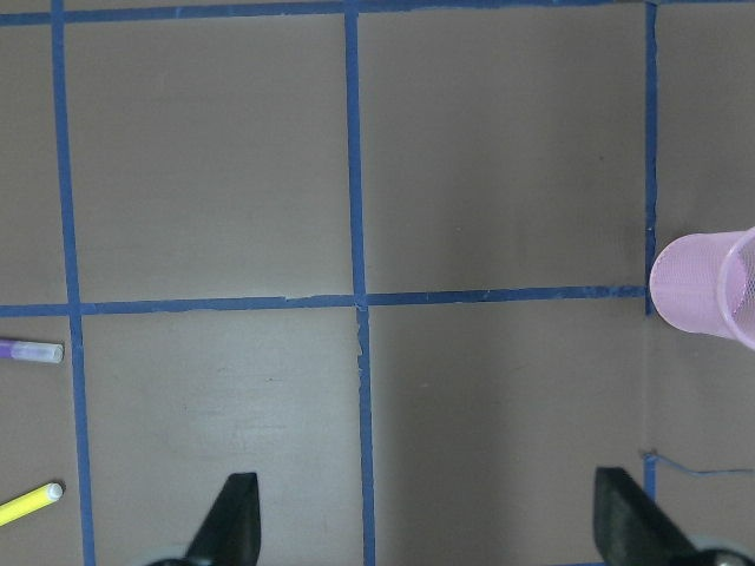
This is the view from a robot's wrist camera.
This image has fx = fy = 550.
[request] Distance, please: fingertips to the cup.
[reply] about 30.6 centimeters
